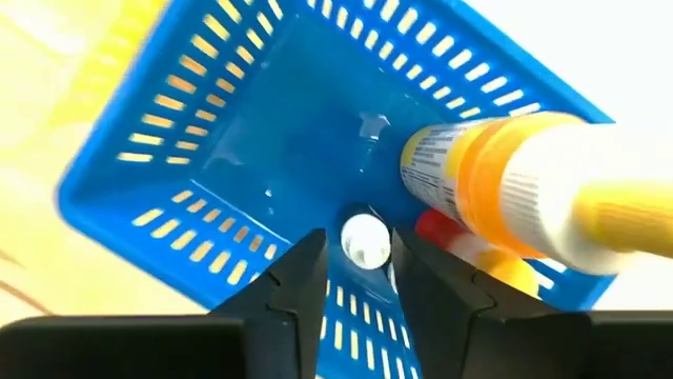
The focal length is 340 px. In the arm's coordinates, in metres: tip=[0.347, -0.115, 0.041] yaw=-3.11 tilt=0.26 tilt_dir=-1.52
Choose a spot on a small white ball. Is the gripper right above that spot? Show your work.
Small white ball: pixel (365, 241)
Where the gripper would land: (364, 238)
Gap right in the image ≈ 0.001 m
Gap up in the image ≈ -0.001 m
Image right, in the arm's axes = (cos(yaw), sin(yaw)) = (cos(-3.11), sin(-3.11)) = (-1.000, -0.032)
Image up, in the arm's axes = (-sin(yaw), cos(yaw)) = (0.032, -1.000)
Move = gap right × image right + gap up × image up = 0.001 × (-1.000, -0.032) + (-0.001) × (0.032, -1.000) = (-0.001, 0.001) m
Goal = tip + move = (0.347, -0.115) + (-0.001, 0.001) = (0.346, -0.114) m
Distance to move = √((-0.001)² + 0.001²) = 0.001 m
Lined up (within 0.02 m)? 0.001 < 0.02, so yes
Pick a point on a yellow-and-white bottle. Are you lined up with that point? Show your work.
Yellow-and-white bottle: pixel (494, 195)
Where the gripper would land: (364, 238)
Gap right in the image ≈ 0.027 m
Gap up in the image ≈ 0.020 m
Image right, in the arm's axes = (cos(yaw), sin(yaw)) = (cos(-3.11), sin(-3.11)) = (-1.000, -0.032)
Image up, in the arm's axes = (-sin(yaw), cos(yaw)) = (0.032, -1.000)
Move = gap right × image right + gap up × image up = 0.027 × (-1.000, -0.032) + 0.020 × (0.032, -1.000) = (-0.026, -0.021) m
Goal = tip + move = (0.347, -0.115) + (-0.026, -0.021) = (0.321, -0.136) m
Distance to move = √((-0.026)² + (-0.021)²) = 0.033 m
Lined up (within 0.02 m)? 0.033 ≥ 0.02, so no
